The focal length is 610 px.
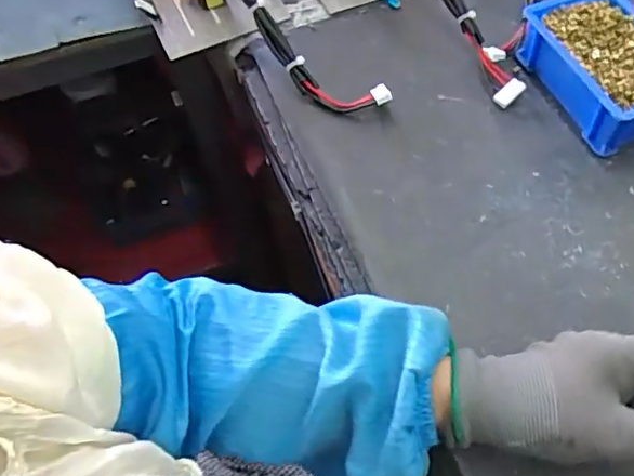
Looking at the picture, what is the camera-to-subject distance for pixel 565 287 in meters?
0.44

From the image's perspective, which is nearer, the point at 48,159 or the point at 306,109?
the point at 306,109

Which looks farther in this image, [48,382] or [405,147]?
[405,147]

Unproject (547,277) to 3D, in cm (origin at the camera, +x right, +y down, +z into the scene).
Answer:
(17.5, 3.0, 44.3)

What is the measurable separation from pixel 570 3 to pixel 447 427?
39.7 cm

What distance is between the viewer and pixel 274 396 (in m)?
0.36

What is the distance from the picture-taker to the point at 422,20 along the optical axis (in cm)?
58.9

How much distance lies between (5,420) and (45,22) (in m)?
0.49

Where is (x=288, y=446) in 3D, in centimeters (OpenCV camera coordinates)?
(-1.6, 12.5, 37.9)

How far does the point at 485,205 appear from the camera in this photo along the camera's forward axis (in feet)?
1.56

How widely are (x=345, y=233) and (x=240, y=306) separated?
0.402 ft

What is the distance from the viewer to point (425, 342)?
336 mm

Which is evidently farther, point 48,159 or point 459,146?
point 48,159

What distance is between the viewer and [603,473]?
371 mm

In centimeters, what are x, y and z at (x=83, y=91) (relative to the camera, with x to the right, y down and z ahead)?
(-40.5, -26.0, 110.7)

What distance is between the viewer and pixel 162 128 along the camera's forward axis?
1.16m

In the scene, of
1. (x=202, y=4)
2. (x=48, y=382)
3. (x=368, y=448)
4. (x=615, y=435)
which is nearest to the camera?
(x=48, y=382)

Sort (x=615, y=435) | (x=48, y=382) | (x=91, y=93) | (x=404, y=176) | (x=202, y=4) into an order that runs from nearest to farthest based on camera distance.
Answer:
(x=48, y=382) < (x=615, y=435) < (x=404, y=176) < (x=202, y=4) < (x=91, y=93)

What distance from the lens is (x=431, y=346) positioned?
0.34 meters

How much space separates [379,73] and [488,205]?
0.17 meters

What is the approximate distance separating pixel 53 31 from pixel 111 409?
0.44 meters

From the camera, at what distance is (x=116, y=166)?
3.734 ft

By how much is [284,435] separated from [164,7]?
1.434 ft
